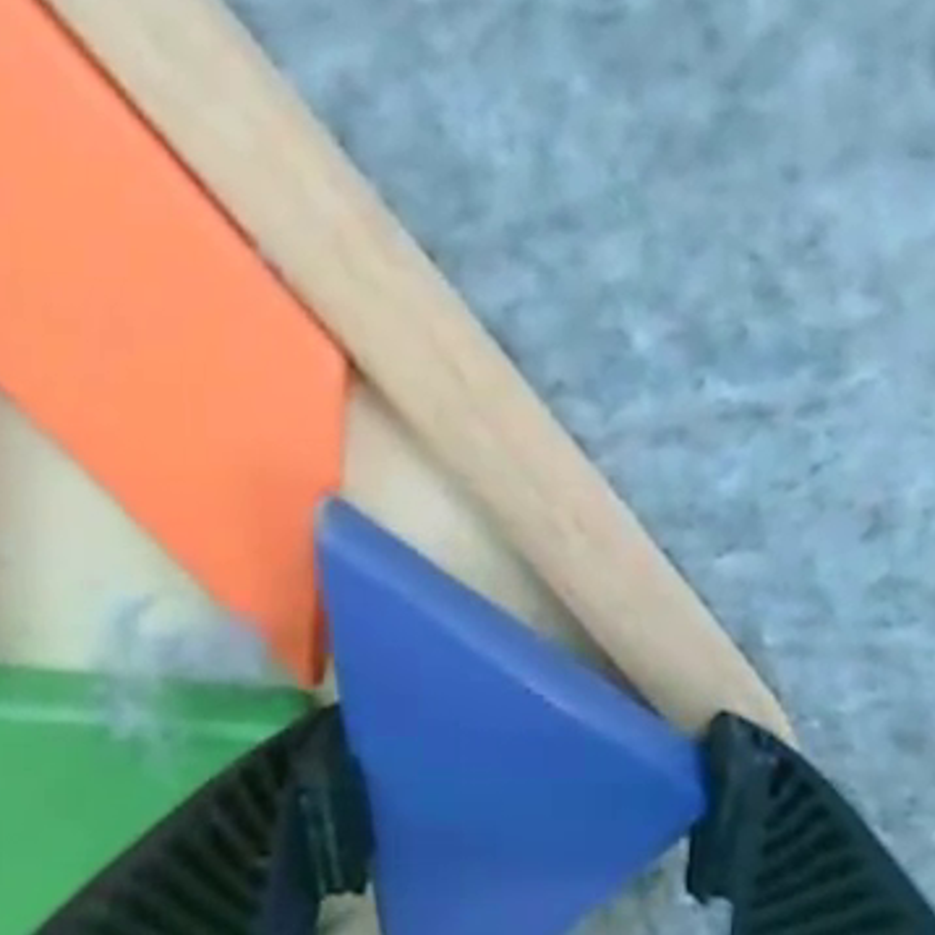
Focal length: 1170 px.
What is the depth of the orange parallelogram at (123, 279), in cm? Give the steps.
Actual size: about 2.5 cm
Edges: (2, 387), (211, 202)
Size in the image = sqrt((211 - 2)^2 + (387 - 202)^2) = 279 px
Distance = focal length * actual size / size in the image = 1170 * 2.5 / 279 = 10.5 cm
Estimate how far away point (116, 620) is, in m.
0.121
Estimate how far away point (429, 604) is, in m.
0.101
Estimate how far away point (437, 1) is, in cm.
10.0
